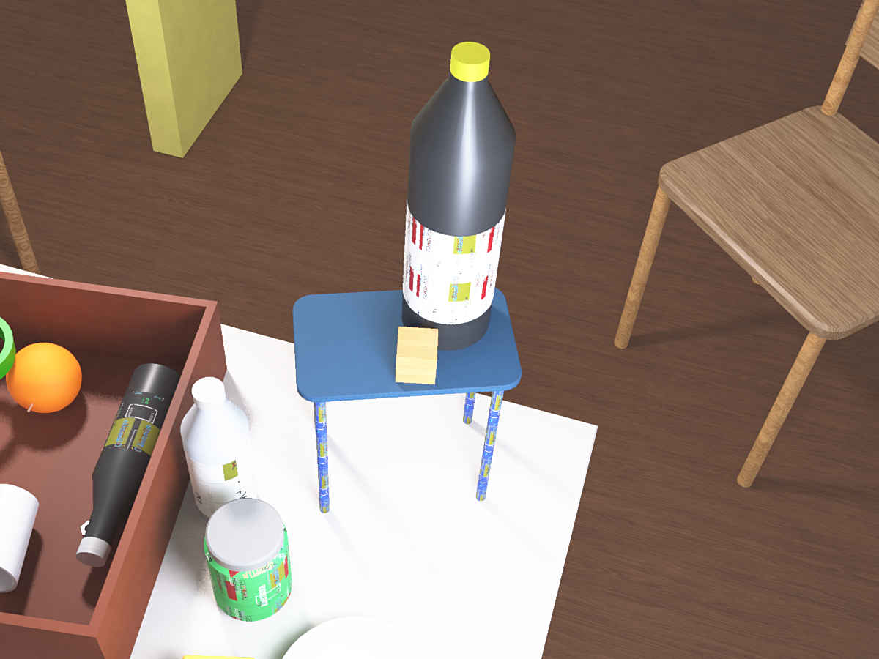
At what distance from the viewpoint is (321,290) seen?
2257mm

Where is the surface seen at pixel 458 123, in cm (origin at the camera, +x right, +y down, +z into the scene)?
(1.5, -16.3, 85.3)

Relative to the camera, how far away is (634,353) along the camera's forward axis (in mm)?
2195

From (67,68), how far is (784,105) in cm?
182.0

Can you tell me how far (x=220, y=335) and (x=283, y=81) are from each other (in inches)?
63.41

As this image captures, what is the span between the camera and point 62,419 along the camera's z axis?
4.014ft

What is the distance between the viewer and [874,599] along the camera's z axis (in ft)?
6.116

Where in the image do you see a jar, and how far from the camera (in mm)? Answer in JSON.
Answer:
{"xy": [248, 559], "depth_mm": 997}

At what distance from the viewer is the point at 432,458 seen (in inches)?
48.09

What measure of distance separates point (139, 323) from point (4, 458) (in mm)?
207

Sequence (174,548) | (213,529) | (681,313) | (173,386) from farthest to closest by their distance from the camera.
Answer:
(681,313) → (173,386) → (174,548) → (213,529)

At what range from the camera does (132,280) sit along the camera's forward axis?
2243mm

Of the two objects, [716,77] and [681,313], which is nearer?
[681,313]

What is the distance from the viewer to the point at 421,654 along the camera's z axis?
1036 millimetres

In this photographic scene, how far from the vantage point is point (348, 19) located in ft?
9.520

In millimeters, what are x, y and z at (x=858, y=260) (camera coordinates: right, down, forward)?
(681, -112, 1748)

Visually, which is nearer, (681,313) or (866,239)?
(866,239)

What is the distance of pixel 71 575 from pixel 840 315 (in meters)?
1.178
